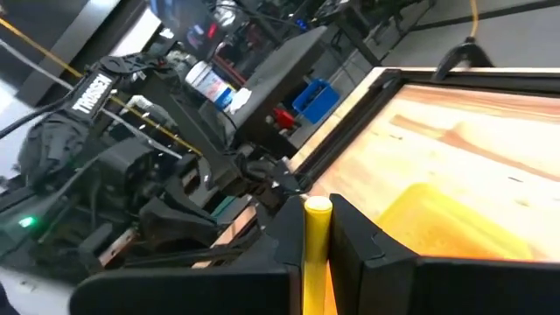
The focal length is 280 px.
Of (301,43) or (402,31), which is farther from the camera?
(402,31)

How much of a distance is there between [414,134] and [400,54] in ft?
8.67

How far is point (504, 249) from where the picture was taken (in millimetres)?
249

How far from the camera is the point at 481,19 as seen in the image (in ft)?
6.91

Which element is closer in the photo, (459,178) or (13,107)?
(459,178)

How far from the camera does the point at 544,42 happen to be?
1526 mm

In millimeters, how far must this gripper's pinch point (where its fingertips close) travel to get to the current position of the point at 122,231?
280

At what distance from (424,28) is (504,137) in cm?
290.3

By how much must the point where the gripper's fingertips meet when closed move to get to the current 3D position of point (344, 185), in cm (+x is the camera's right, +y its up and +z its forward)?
(9.7, -3.2, 40.5)

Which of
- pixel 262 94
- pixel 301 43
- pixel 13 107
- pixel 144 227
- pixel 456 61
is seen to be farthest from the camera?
pixel 13 107

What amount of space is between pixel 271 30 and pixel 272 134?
63.2 cm

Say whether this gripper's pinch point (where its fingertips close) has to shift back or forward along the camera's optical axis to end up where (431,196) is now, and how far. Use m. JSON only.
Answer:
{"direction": "forward", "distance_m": 0.206}

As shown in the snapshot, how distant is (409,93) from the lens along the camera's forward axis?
553 mm

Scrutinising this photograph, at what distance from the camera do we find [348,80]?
3246 millimetres

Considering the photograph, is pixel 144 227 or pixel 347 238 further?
pixel 144 227

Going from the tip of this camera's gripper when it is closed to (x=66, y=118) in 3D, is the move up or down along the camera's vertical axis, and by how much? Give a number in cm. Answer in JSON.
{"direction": "up", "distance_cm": 7.1}

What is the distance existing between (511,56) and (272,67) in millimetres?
1493

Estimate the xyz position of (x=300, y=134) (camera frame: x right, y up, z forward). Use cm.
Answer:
(18.0, 27.7, 327.1)

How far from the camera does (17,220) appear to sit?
11.19 inches

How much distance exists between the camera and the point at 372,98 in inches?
24.30

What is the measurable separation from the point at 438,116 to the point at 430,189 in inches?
7.22

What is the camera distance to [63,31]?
295.6cm

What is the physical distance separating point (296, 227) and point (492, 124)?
1.283ft

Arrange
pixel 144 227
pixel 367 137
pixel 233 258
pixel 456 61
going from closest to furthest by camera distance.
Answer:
1. pixel 144 227
2. pixel 456 61
3. pixel 367 137
4. pixel 233 258

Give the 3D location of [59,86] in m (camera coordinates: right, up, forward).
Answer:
(-2.501, 0.798, 3.090)

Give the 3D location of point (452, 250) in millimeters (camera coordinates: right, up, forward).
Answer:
(170, -94, 285)

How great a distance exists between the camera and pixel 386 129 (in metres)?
0.53
